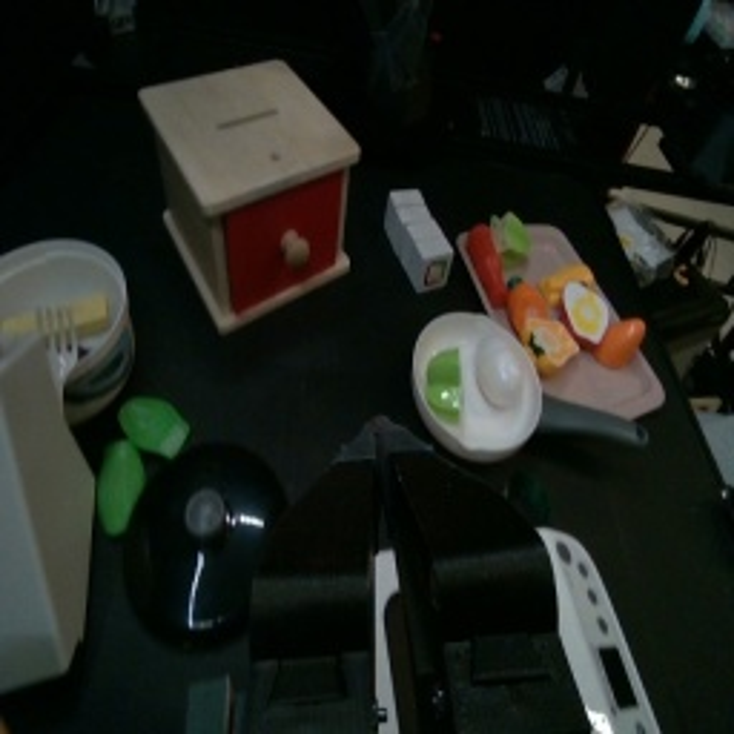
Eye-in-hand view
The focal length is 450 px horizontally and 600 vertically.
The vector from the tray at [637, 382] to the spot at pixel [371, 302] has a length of 28.0 cm.
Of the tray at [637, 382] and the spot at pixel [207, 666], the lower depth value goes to the spot at pixel [207, 666].
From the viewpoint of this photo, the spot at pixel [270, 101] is 40.4 cm away.
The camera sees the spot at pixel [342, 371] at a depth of 39.7 cm.
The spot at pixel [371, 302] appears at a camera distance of 44.4 cm.
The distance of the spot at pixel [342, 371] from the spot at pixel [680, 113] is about 77.0 cm.
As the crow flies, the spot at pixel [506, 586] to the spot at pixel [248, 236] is 33.0 cm.
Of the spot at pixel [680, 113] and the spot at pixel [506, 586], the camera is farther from the spot at pixel [680, 113].
